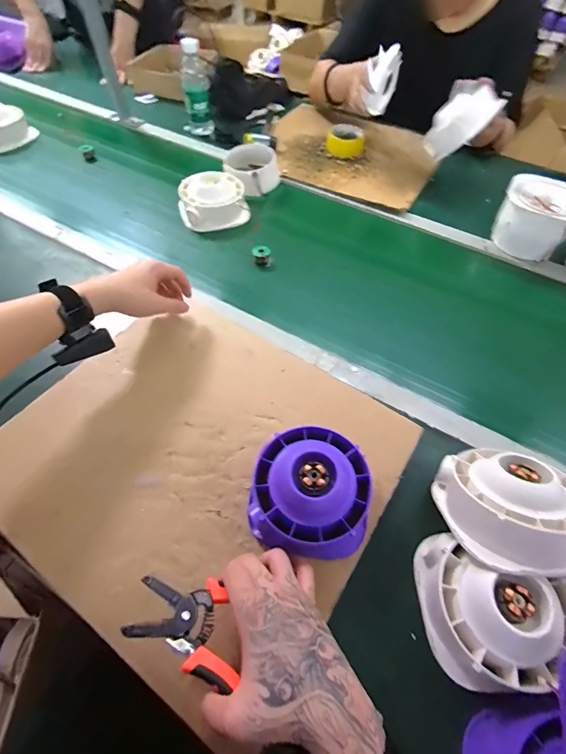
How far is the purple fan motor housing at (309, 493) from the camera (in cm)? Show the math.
Edges: (311, 426), (311, 559)
Actual size: about 14.9 cm
Size in the image = 559 - 426 = 133 px
Focal length: about 360 px
Depth = focal length * actual size / size in the image = 360 * 14.9 / 133 = 40.3 cm
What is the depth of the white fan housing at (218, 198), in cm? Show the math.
Edges: (178, 206), (249, 206)
Actual size: about 15.1 cm
Size in the image = 249 - 178 = 71 px
Depth = focal length * actual size / size in the image = 360 * 15.1 / 71 = 76.6 cm
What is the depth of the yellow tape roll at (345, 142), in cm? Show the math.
Edges: (325, 141), (364, 141)
Actual size: about 10.2 cm
Size in the image = 364 - 325 = 39 px
Depth = focal length * actual size / size in the image = 360 * 10.2 / 39 = 94.2 cm
